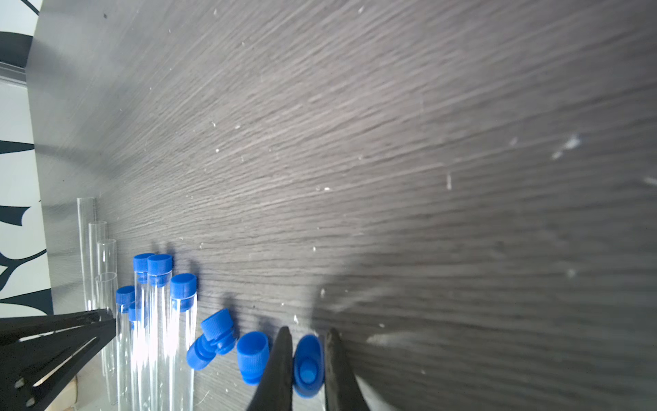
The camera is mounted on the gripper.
- Camera-to-loose blue stopper at 309,366 range?
[A] 3.1 inches
[B] 4.7 inches
- A
- Tell me which of the surface at 176,194 and the surface at 55,251 is more distant from the lens.
[A] the surface at 55,251
[B] the surface at 176,194
- A
- Which is closer to the camera if you compare the surface at 379,320 and the surface at 233,171?
[A] the surface at 233,171
[B] the surface at 379,320
- B
- Does the surface at 394,170 or the surface at 252,313 sit farther from the camera?
[A] the surface at 252,313
[B] the surface at 394,170
- A
